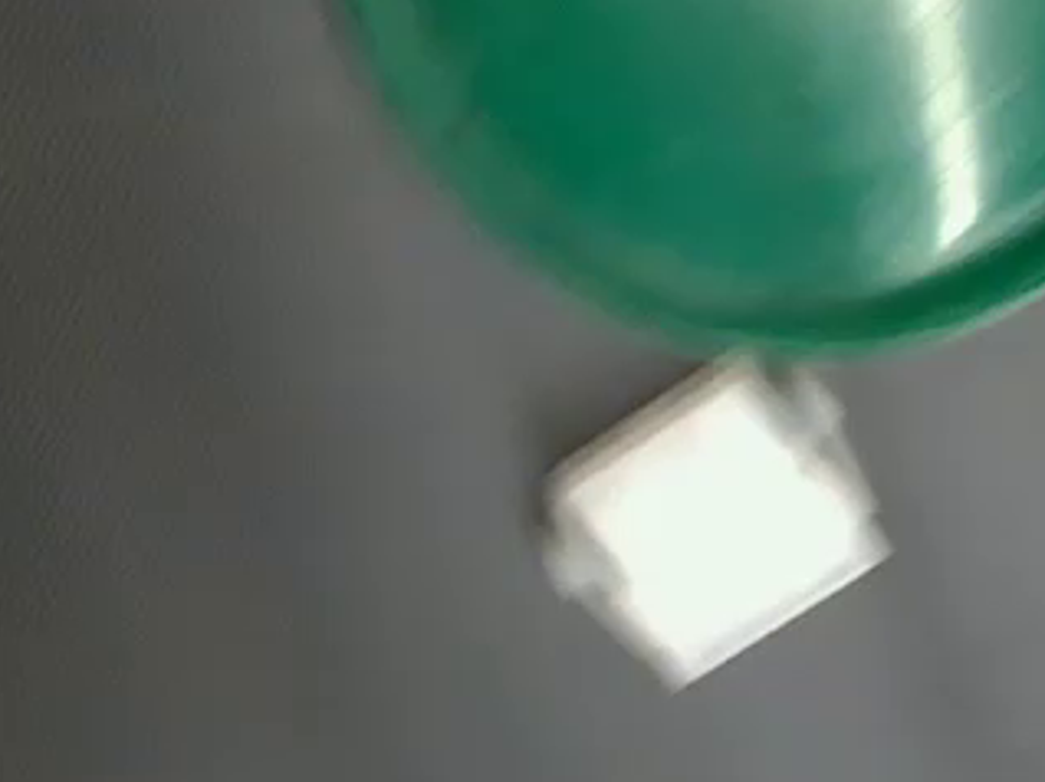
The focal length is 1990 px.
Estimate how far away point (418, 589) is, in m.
0.209
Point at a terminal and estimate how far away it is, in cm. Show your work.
Pixel: (718, 520)
Edge pixels: (583, 603), (843, 430)
Size in the image = √((843 - 583)² + (603 - 430)²) = 312 px
Real size ≈ 3.3 cm
Depth = focal length × real size / size in the image = 1990 × 3.3 / 312 = 21.0 cm
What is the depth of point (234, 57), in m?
0.186
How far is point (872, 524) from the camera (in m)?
0.212
